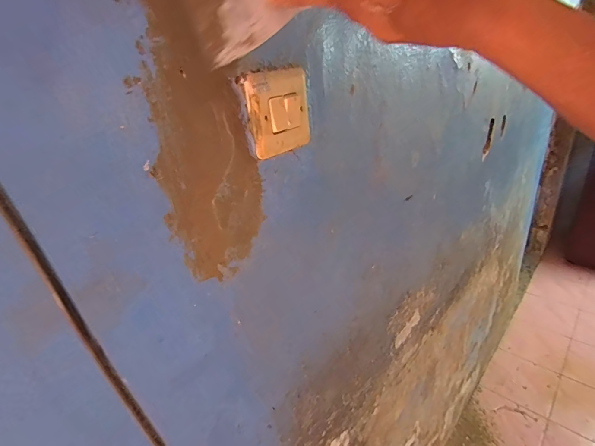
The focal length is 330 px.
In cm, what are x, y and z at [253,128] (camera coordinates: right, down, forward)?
(-4.3, -9.2, 32.5)

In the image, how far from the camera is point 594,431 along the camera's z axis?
136.5cm

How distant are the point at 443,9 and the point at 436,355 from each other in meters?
1.017

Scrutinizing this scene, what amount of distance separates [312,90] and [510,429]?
1676mm

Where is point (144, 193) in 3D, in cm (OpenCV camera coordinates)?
(-12.5, -2.5, 27.3)

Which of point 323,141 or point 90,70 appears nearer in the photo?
point 90,70

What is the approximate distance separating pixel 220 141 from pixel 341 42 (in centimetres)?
20.9

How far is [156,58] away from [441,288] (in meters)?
0.844

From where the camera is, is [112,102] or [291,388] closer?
[112,102]

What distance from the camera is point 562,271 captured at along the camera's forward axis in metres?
2.183

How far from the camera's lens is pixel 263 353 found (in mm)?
426

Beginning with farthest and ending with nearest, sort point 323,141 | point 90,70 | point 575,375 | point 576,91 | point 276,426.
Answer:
point 575,375, point 276,426, point 323,141, point 576,91, point 90,70

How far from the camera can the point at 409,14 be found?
0.845 ft

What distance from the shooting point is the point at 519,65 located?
0.263 meters

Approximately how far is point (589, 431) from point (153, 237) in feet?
6.244

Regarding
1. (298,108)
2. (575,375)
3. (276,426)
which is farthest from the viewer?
(575,375)

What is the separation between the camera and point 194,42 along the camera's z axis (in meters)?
0.250

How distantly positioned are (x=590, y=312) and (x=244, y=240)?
91.31 inches

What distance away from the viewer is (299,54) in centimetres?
35.8

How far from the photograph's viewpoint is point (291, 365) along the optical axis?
47.8 cm

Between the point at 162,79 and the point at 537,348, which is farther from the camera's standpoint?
the point at 537,348

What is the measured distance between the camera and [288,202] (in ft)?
1.264

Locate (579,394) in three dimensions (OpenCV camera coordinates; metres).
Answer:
(1.268, 0.774, 1.501)
